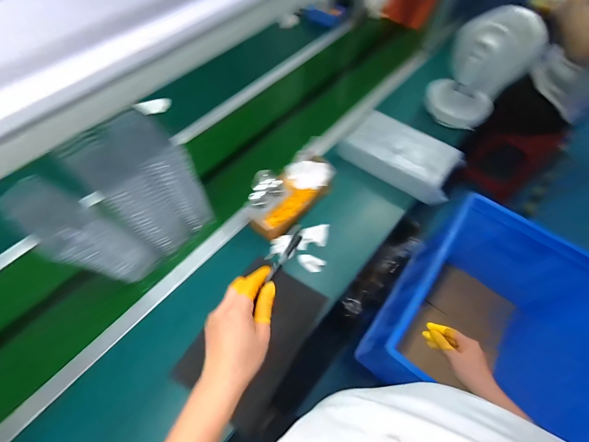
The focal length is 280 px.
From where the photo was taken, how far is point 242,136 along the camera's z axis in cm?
80.6

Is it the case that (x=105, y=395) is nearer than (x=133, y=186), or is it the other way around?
(x=133, y=186)

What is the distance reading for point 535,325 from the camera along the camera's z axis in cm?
93.3

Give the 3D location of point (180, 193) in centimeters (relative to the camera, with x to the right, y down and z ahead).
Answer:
(-24.9, -6.0, 60.8)

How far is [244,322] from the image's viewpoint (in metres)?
0.28

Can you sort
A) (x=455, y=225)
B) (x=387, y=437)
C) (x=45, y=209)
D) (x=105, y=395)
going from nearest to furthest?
1. (x=387, y=437)
2. (x=45, y=209)
3. (x=105, y=395)
4. (x=455, y=225)

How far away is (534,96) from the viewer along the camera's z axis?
1135 mm

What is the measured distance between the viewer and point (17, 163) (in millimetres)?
340

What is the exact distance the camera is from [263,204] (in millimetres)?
653

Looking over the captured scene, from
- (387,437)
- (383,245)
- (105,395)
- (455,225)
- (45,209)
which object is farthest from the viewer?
(383,245)

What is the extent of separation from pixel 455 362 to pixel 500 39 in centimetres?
74.9

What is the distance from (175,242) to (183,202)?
10.9 centimetres

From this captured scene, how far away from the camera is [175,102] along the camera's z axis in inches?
37.01

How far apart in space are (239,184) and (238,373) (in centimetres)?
64.6

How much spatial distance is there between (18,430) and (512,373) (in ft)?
4.73

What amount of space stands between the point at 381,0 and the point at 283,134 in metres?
0.81

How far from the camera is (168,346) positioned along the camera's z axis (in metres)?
0.82

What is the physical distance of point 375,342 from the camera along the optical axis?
0.80 meters

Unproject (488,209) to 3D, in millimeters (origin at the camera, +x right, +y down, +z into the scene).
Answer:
(547, -33, 784)

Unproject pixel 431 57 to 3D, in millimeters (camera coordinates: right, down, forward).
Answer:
(486, -580, 981)

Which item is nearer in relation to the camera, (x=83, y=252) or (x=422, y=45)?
(x=83, y=252)

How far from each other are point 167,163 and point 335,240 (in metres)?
0.45

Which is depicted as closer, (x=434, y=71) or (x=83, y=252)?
(x=83, y=252)
